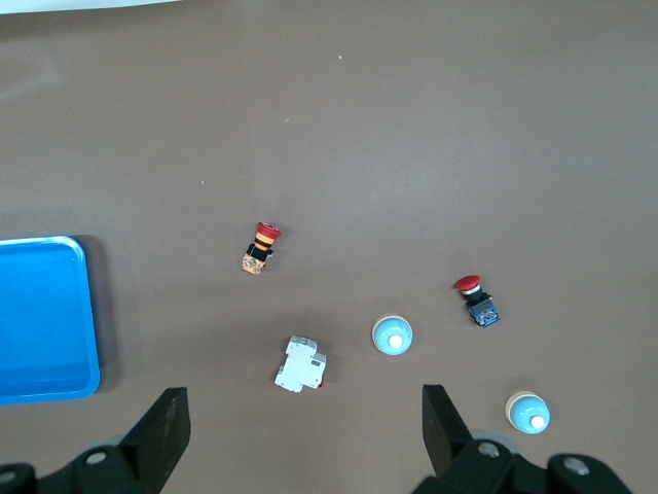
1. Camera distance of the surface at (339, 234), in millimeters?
642mm.
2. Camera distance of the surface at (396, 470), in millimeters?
671mm.
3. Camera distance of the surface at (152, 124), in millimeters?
631mm.
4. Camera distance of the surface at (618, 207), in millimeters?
631mm.
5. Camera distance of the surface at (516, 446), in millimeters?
665mm.
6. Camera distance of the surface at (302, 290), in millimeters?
649mm.
